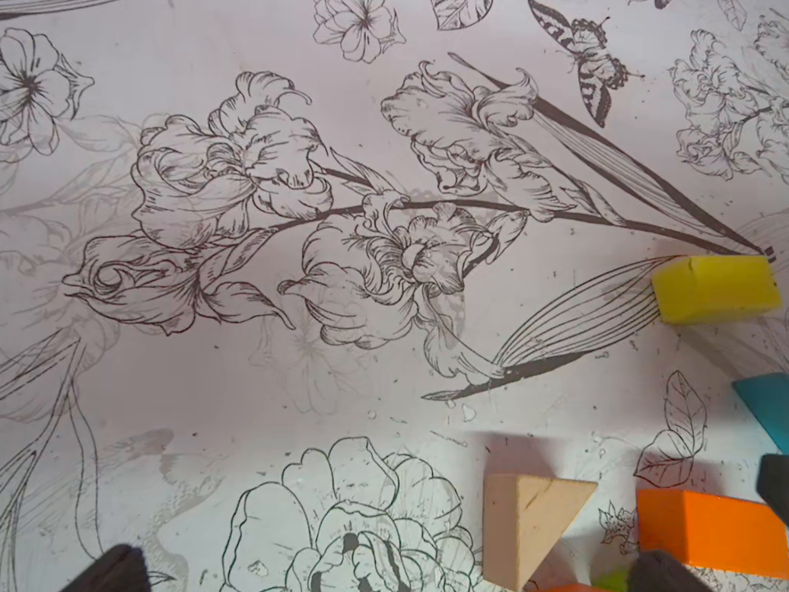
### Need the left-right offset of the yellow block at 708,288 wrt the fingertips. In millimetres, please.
right 171 mm

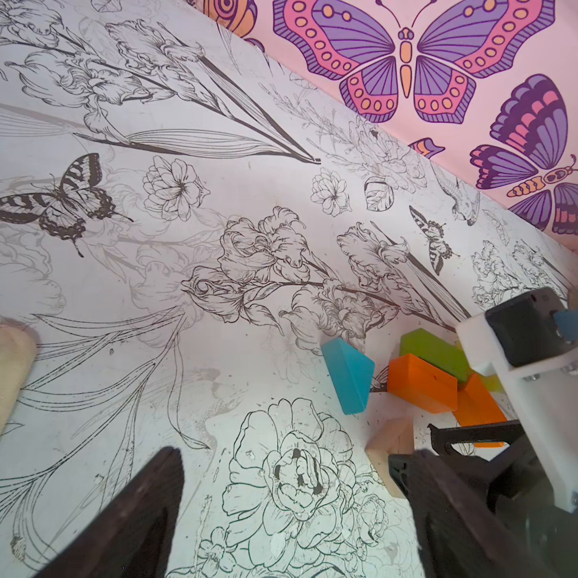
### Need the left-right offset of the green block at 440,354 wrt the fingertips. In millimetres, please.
right 141 mm

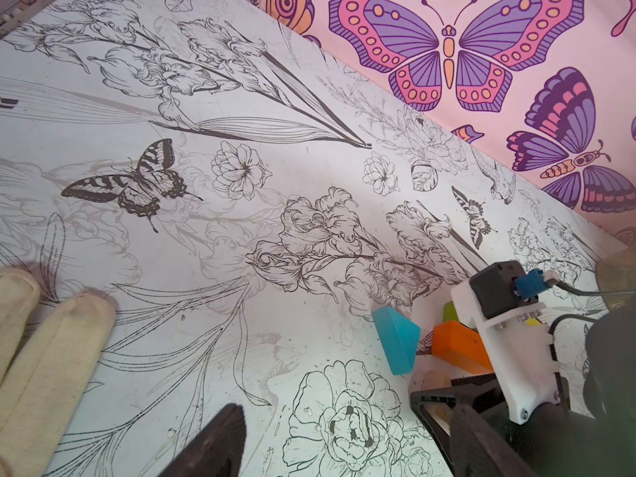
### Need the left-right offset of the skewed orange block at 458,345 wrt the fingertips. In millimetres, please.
right 107 mm

